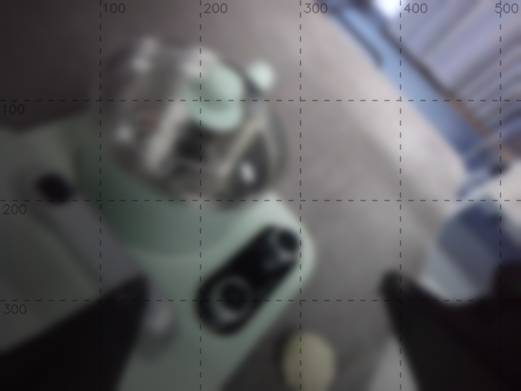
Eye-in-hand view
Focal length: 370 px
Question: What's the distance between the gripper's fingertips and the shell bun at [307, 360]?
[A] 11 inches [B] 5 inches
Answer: A

